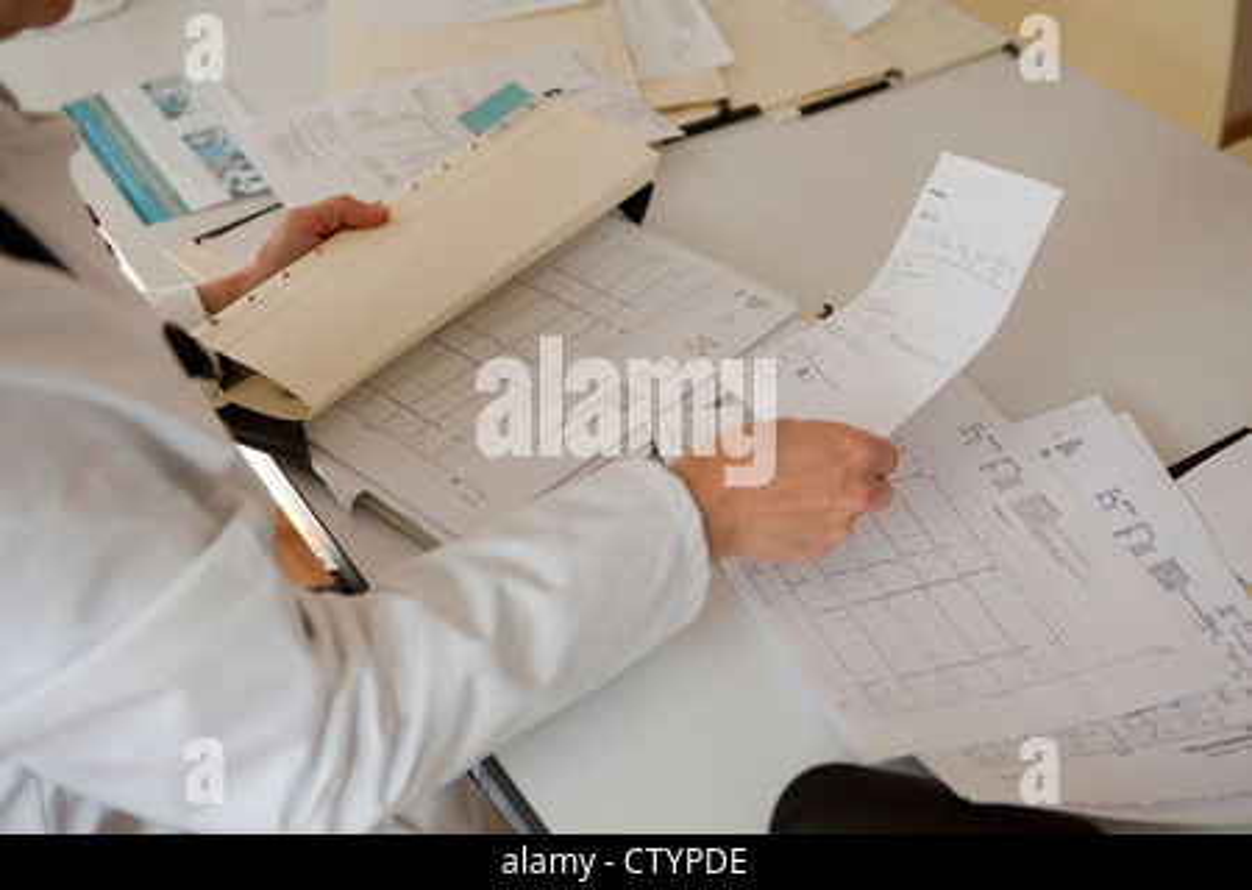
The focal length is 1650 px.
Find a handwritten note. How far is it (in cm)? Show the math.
Location: (922, 301)
Endpoints: (816, 418), (1030, 182)
Apparent span = √((1030 - 816)² + (418 - 182)²) = 319 px
Physical span ≈ 16.0 cm
Depth = focal length · physical span / apparent span = 1650 · 16.0 / 319 = 82.8 cm
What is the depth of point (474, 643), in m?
0.72
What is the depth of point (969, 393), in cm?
87.8
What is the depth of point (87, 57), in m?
1.18
